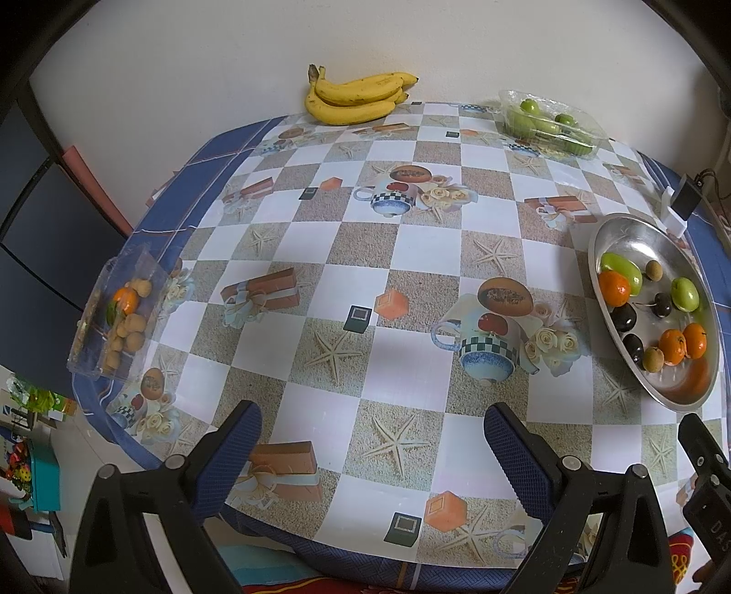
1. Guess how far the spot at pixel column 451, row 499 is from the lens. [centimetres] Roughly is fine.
approximately 17 centimeters
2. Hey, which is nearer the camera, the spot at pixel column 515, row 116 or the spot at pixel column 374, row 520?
the spot at pixel column 374, row 520
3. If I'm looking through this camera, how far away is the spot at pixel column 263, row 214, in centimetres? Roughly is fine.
approximately 34 centimeters
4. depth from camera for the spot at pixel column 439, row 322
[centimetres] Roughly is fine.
approximately 23 centimeters
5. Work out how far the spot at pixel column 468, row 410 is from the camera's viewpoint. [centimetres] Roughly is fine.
approximately 20 centimeters
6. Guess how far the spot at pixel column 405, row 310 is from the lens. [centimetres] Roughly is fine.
approximately 24 centimeters
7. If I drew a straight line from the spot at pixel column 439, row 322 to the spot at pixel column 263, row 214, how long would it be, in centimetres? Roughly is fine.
approximately 27 centimeters
